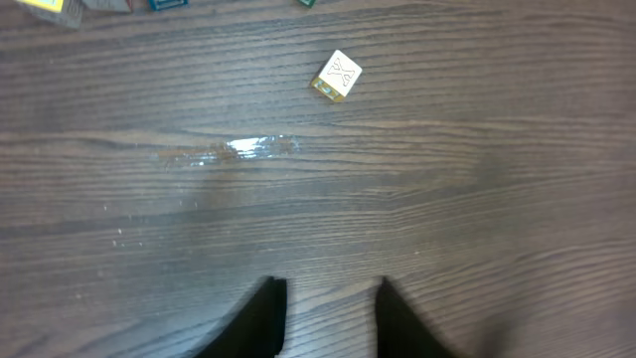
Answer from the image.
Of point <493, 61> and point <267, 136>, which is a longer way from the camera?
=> point <493, 61>
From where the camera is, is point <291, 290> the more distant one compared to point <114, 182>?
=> yes
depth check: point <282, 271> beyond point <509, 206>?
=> no
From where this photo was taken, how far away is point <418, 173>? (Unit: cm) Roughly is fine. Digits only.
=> 35
